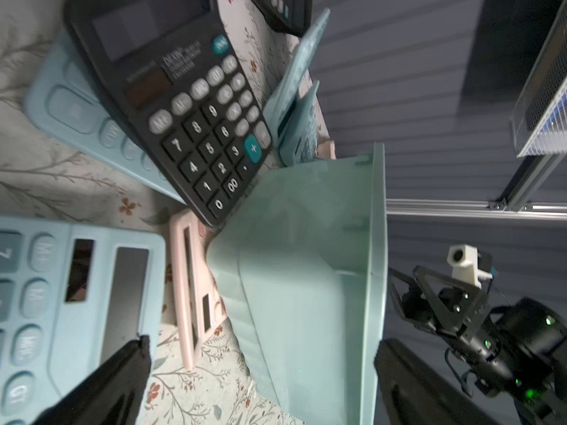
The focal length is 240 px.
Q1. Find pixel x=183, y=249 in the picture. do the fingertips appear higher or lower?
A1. Lower

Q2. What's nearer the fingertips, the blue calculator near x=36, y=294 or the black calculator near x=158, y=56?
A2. The blue calculator

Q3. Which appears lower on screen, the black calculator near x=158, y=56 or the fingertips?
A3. The fingertips

